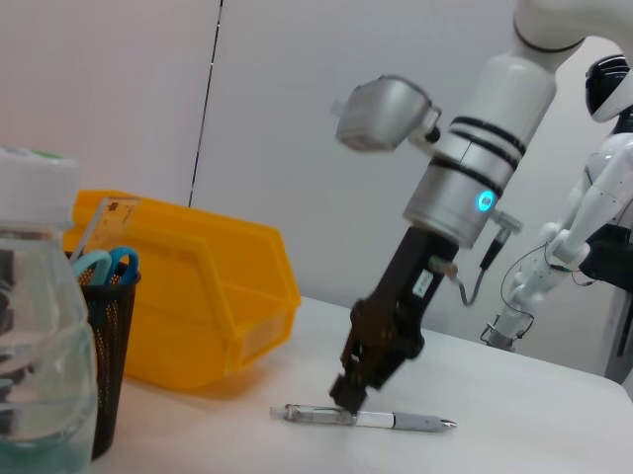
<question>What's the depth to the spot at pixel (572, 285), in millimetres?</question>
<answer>2258 millimetres.</answer>
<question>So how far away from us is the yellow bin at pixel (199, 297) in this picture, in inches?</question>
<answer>16.7 inches.</answer>
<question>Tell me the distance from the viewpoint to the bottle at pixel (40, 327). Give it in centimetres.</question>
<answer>16.2 centimetres.</answer>
